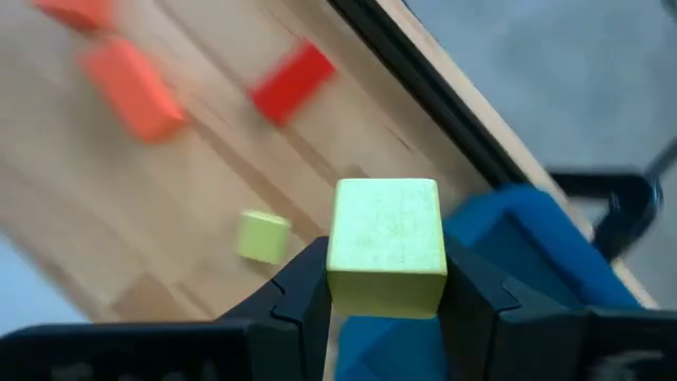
which one is more distant the yellow-green cube @ [387, 245] or the spot at [273, 195]
Farther: the spot at [273, 195]
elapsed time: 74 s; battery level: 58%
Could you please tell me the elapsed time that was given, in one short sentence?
The elapsed time given is 74 s.
Would you say the spot at [530, 363] lies more than 1 inch from where the camera is? Write 1 for yes and 0 for no.
1
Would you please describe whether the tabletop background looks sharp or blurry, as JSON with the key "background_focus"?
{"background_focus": "blurry"}
I'm checking: the spot at [269, 36] further than 20 inches from the camera? Write 1 for yes and 0 for no.
0
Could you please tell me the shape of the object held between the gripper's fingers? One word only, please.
Cube
need distance the yellow-green cube @ [387, 245] to the spot at [116, 275]
In inches, please.
Around 9.7 inches, point to point.
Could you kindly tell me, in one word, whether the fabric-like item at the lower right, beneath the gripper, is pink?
Blue
